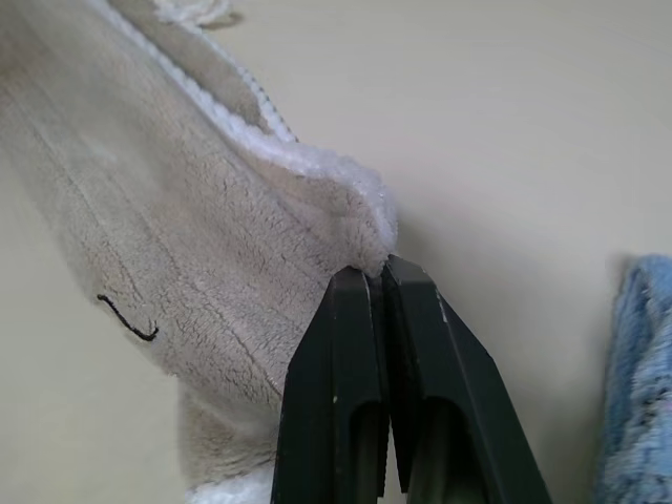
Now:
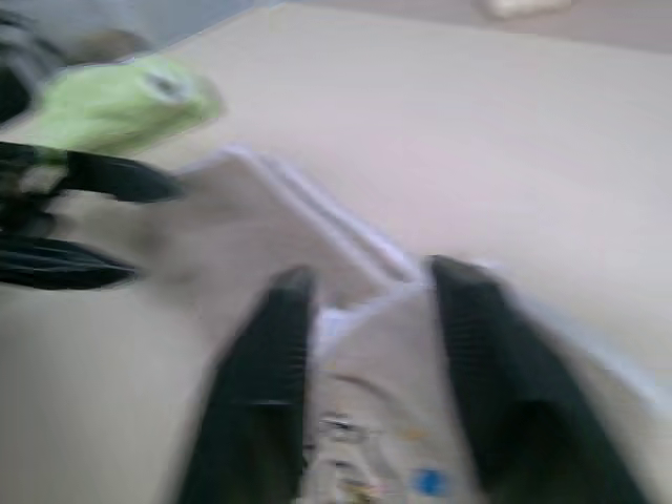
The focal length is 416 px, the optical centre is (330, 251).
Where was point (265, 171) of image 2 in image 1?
out of view
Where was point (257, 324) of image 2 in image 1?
on the gripper
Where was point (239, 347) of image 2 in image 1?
on the gripper
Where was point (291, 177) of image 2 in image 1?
out of view
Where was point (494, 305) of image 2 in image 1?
on the gripper
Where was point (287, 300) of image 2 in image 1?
on the gripper
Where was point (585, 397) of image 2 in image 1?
on the gripper
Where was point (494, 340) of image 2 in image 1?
on the gripper
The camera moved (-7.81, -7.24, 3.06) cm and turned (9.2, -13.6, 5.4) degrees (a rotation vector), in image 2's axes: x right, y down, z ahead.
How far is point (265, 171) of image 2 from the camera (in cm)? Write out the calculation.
Same point in image 1: out of view, so can't triangulate
Estimated depth ~ 31.8 cm
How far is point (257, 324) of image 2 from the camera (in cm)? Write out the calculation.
Same point in image 1: it moves with the camera, so can't triangulate
Estimated depth ~ 7.3 cm
